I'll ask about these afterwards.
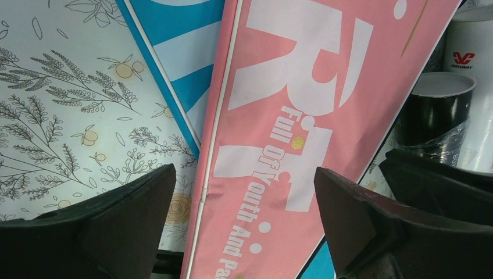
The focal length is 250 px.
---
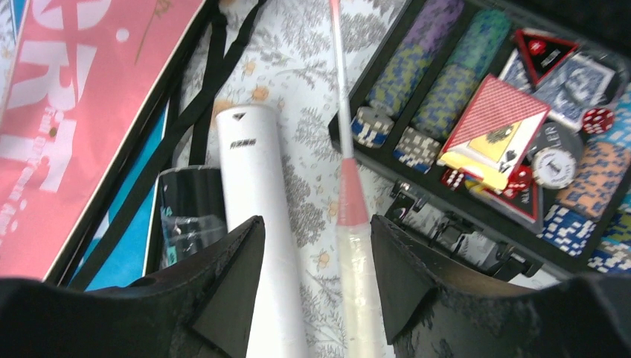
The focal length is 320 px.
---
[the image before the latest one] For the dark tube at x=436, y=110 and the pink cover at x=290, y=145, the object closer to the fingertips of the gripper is the pink cover.
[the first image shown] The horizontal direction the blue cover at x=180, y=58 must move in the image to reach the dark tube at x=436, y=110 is right.
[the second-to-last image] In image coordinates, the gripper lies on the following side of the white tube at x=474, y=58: left.
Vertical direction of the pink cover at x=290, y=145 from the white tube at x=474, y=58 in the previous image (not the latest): down
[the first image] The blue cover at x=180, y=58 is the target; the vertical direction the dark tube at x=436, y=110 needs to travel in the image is up.
